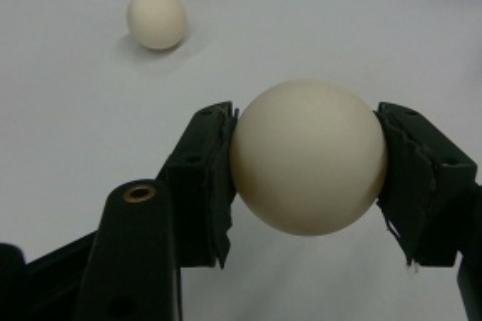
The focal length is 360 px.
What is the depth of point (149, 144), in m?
0.211
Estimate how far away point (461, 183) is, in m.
0.061
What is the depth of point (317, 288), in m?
0.163
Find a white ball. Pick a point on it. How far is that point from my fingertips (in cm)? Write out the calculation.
Where the fingertips would meet: at (304, 141), depth ≈ 11.2 cm
White ball: at (156, 19), depth ≈ 23.3 cm
Forward = object depth − fingertip depth = 23.3 − 11.2 = 12.1 cm
Right of the fingertips ≈ -8.4 cm
Down from the fingertips ≈ -7.2 cm
Straight-line distance = √(forward² + right² + down²) = √(12.1² + (-8.4)² + (-7.2)²) = 16.4 cm
